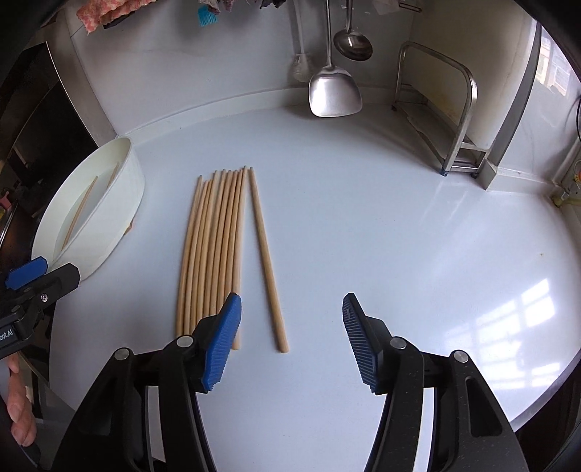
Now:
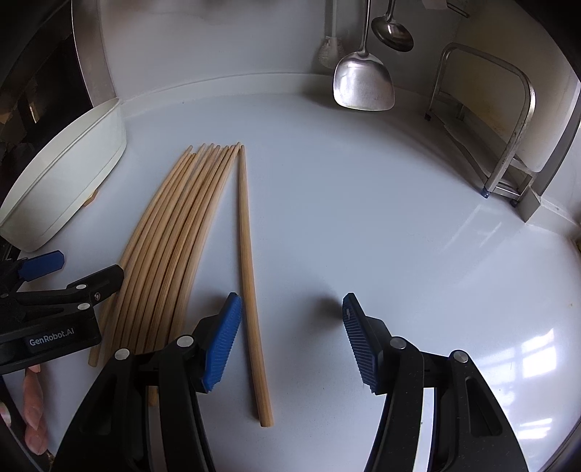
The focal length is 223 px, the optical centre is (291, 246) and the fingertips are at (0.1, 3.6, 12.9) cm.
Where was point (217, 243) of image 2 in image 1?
[247, 259]
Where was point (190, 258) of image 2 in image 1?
[233, 273]
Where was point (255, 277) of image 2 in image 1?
[276, 285]
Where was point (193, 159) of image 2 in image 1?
[212, 186]
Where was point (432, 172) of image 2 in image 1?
[398, 163]
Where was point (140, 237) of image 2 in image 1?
[190, 259]
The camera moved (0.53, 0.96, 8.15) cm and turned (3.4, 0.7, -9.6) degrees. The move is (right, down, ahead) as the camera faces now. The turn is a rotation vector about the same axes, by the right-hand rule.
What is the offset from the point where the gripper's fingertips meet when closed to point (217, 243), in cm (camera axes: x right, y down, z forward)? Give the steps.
In image 1: (247, 259)
Lens distortion: too large to triangulate
Depth by eye ≈ 15.1 cm
Right of the camera ≈ -5.3 cm
Down from the camera ≈ -0.2 cm
Offset = (right, down, depth) - fingertips = (-5.3, -0.2, 15.1) - (0.1, 3.6, 12.9) = (-5.4, -3.8, 2.2) cm
Between the fingers? no
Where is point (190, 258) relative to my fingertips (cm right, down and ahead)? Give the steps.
In image 1: (233, 273)
Lens distortion: too large to triangulate
Depth by eye ≈ 14.2 cm
Right of the camera ≈ -7.0 cm
Down from the camera ≈ 0.8 cm
Offset = (right, down, depth) - fingertips = (-7.0, 0.8, 14.2) - (0.1, 3.6, 12.9) = (-7.1, -2.8, 1.3) cm
Between the fingers? no
